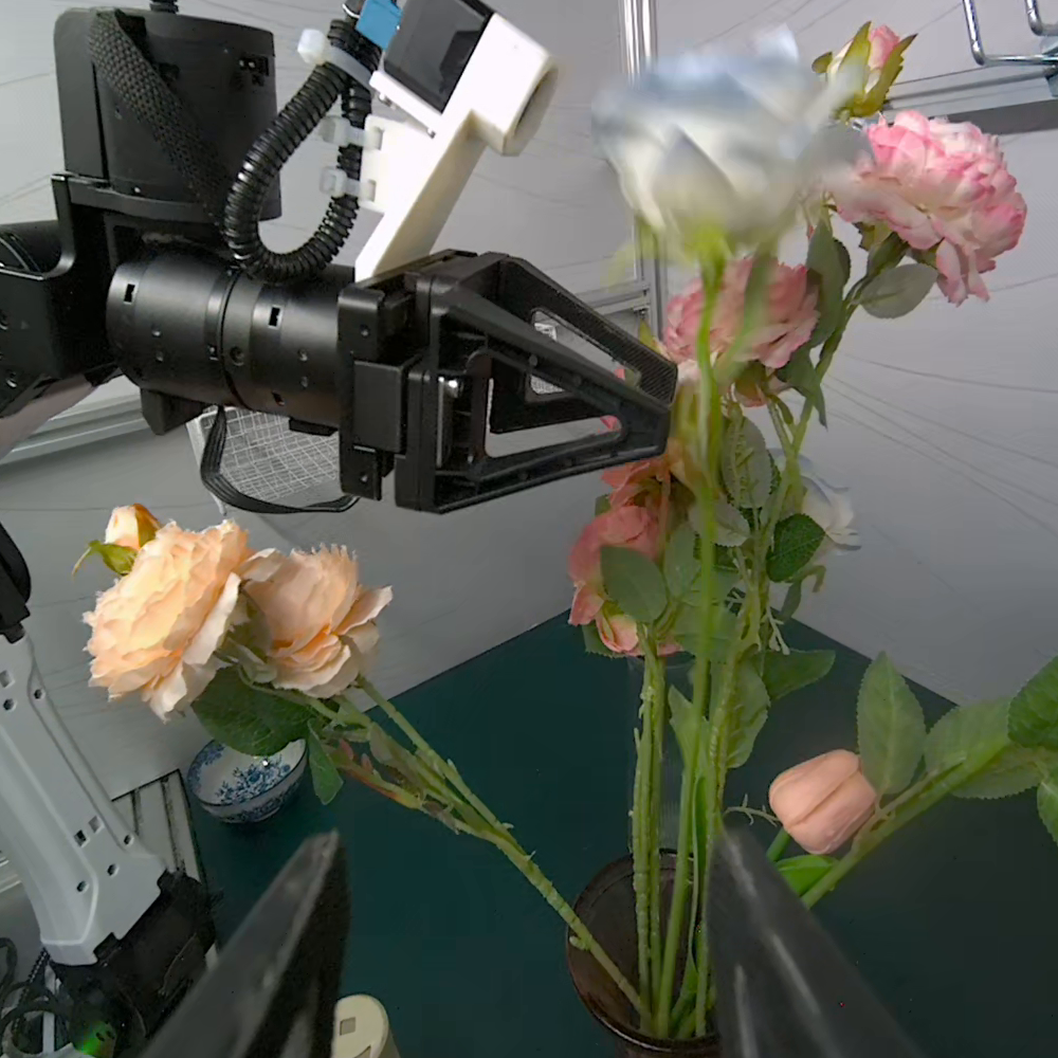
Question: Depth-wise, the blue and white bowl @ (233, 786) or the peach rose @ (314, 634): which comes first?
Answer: The peach rose

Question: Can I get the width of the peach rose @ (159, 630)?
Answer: 42 mm

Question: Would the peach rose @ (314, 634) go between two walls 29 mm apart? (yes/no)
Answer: No

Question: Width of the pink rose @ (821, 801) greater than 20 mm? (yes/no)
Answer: Yes

